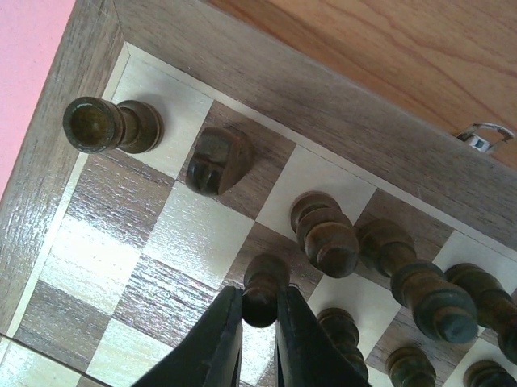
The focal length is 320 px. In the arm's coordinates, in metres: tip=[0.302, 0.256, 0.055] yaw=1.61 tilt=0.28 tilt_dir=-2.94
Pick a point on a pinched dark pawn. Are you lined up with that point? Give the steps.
Pinched dark pawn: pixel (266, 276)
Spot straight below the gripper: (262, 304)
Gap right in the image: about 0.001 m
Gap up in the image: about 0.008 m
Image right, in the arm's axes = (cos(yaw), sin(yaw)) = (cos(1.61), sin(1.61)) = (-0.039, 0.999)
Image up, in the arm's axes = (-sin(yaw), cos(yaw)) = (-0.999, -0.039)
Move = gap right * image right + gap up * image up = 0.001 * (-0.039, 0.999) + 0.008 * (-0.999, -0.039) = (-0.008, 0.001) m
New position = tip + move = (0.302, 0.256) + (-0.008, 0.001) = (0.294, 0.257) m
Length of the move = sqrt((-0.008)^2 + 0.001^2) = 0.008 m
Lined up (within 0.02 m)? 0.008 < 0.02, so yes
